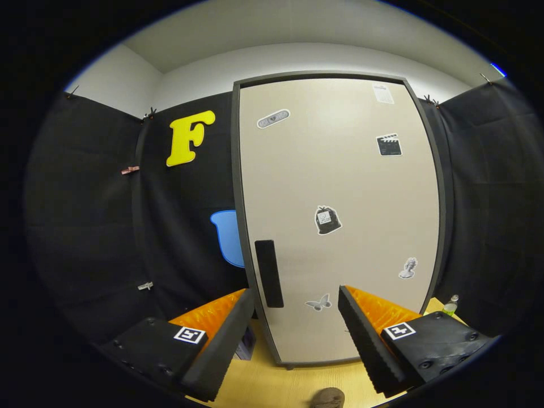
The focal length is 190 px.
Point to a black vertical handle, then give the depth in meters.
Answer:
(268,273), 0.274 meters

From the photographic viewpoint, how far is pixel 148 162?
2.487 feet

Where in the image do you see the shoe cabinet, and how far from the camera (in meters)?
[337,187], 0.248 meters

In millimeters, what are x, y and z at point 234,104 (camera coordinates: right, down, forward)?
(-70, -196, 274)

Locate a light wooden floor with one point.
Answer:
[289,379]

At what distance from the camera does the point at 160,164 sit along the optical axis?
76.1cm

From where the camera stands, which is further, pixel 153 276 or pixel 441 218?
pixel 153 276

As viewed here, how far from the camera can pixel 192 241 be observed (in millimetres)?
769

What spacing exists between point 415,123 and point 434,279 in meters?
0.322

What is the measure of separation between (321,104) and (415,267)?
1.124 ft

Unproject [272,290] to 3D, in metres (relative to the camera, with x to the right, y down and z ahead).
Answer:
(-0.003, 0.163, 0.275)

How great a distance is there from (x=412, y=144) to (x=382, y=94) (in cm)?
11.3

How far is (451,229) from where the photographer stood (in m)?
0.635

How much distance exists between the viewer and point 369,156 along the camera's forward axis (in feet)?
0.774

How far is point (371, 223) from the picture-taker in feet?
0.786

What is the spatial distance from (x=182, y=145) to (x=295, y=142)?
0.712 meters

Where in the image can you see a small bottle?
[451, 304]

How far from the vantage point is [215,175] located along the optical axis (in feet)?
2.510

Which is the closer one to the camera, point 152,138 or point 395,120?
point 395,120

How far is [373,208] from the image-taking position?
0.238 metres

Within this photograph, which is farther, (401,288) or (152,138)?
(152,138)
